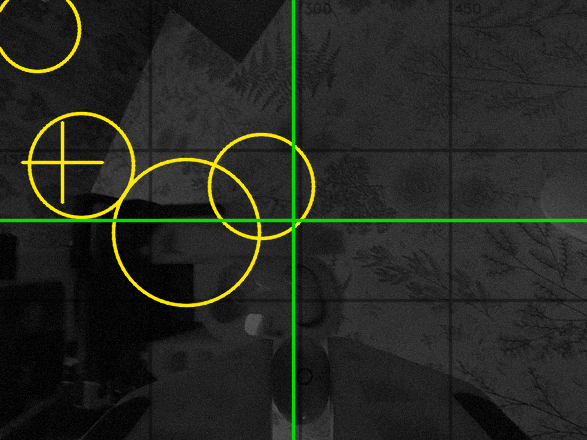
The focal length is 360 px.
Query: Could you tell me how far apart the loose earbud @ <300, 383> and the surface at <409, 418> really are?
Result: 34 mm.
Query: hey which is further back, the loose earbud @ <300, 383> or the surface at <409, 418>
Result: The loose earbud @ <300, 383>.
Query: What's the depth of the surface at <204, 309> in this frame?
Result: 145 mm.
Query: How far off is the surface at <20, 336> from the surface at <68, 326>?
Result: 53 mm.
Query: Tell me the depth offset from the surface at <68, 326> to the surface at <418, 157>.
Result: 129 mm.
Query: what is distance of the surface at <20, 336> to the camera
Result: 108 mm.
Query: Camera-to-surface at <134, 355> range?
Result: 149 mm.
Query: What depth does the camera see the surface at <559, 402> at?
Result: 204 mm.
